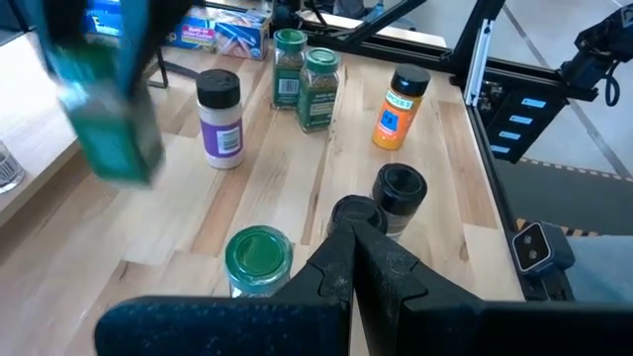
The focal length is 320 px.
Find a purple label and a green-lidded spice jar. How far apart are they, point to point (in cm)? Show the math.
Purple label: at (223, 137), depth ≈ 36.1 cm
Green-lidded spice jar: at (258, 258), depth ≈ 21.0 cm
Gap in the image plane ≈ 12.1 cm
Depth gap = 36.1 - 21.0 = 15.1 cm
Straight-line distance = √(gap in the image plane² + depth gap²) = √(12.1² + 15.1²) = 19.3 cm
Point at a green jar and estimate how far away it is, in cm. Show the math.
Location: (291, 39)
Edges: (288, 108), (291, 29)
Span in the image = √((291 - 288)² + (108 - 29)²) = 79 px
Physical span ≈ 11.0 cm
Distance from the camera = focal length × physical span / span in the image = 320 × 11.0 / 79 = 44.6 cm
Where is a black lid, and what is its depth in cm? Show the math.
Location: (216, 80)
Edges: (197, 89), (239, 89)
Span in the image = 239 - 197 = 42 px
Physical span ≈ 4.2 cm
Distance from the camera = focal length × physical span / span in the image = 320 × 4.2 / 42 = 32.0 cm
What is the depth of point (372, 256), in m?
0.08
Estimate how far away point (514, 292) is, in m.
0.34
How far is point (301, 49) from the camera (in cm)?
43.0
